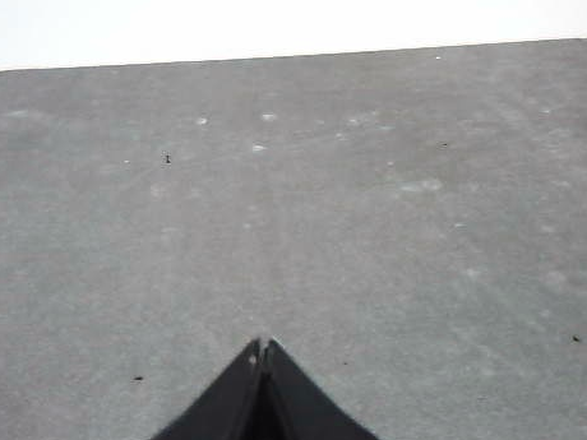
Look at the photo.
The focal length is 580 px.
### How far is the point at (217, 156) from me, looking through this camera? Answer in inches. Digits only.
18.9

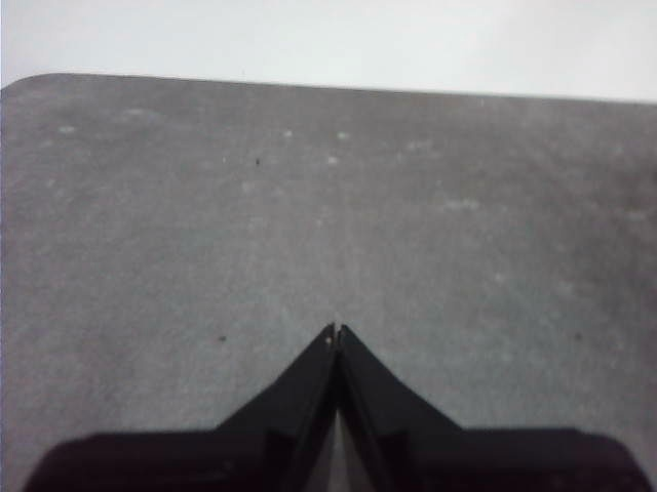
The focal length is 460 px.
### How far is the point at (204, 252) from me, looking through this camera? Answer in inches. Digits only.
13.3

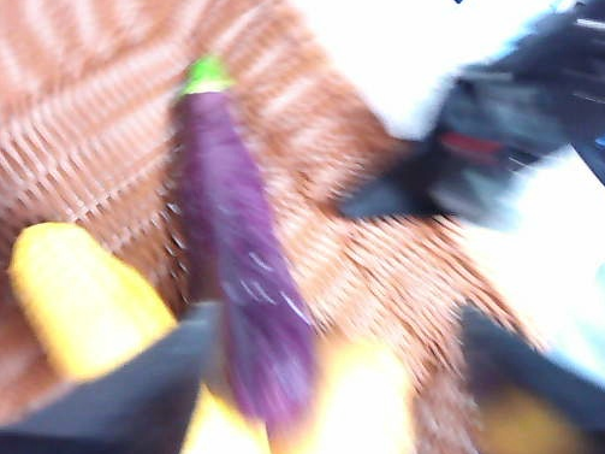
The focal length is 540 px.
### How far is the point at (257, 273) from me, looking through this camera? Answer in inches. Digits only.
8.7

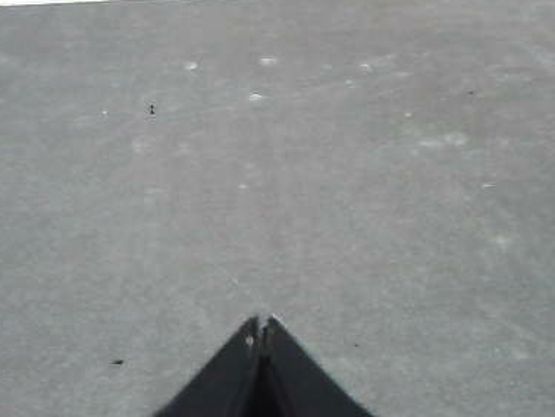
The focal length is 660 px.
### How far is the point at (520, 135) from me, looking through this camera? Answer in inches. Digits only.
17.1

